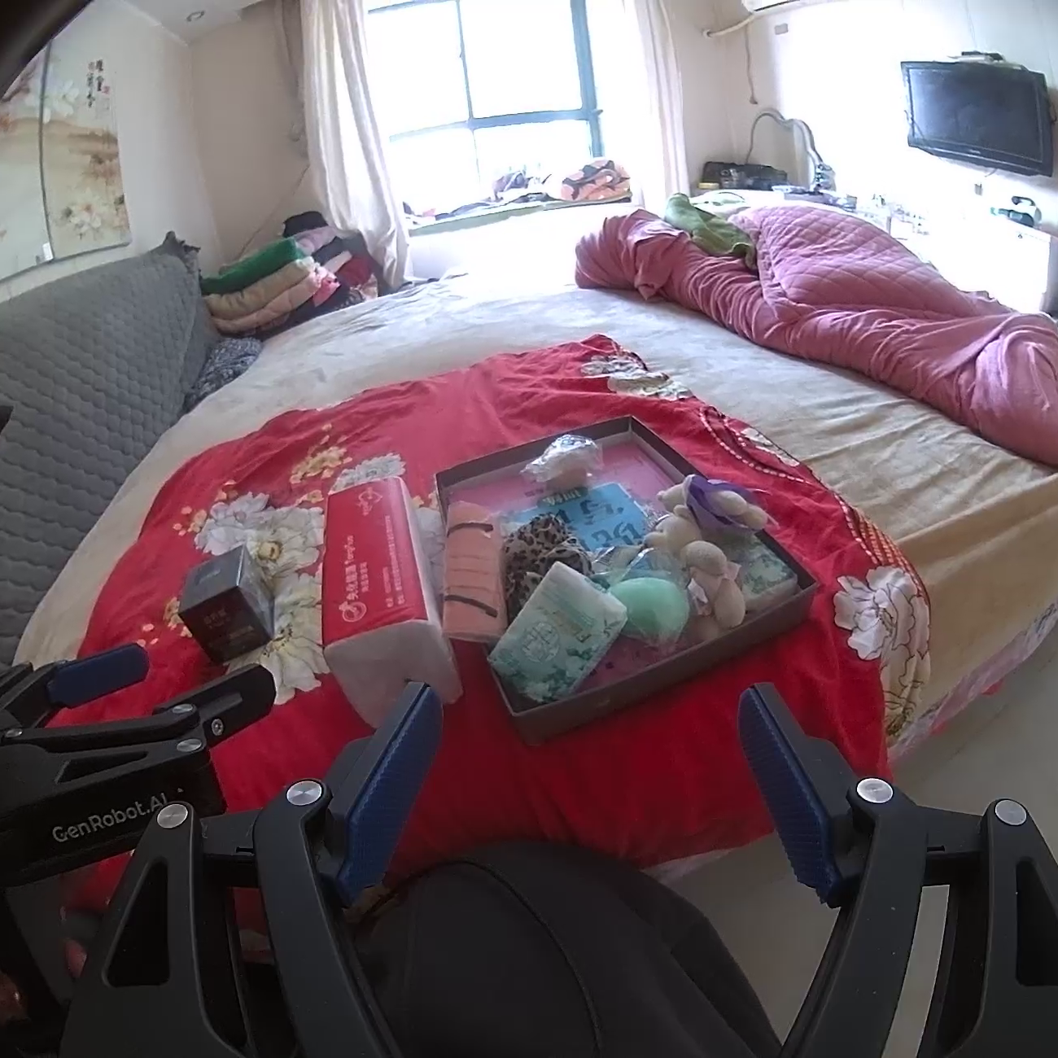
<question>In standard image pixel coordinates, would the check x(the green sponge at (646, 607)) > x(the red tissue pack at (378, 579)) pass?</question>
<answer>yes</answer>
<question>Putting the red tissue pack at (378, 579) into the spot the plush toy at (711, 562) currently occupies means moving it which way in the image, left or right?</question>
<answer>right</answer>
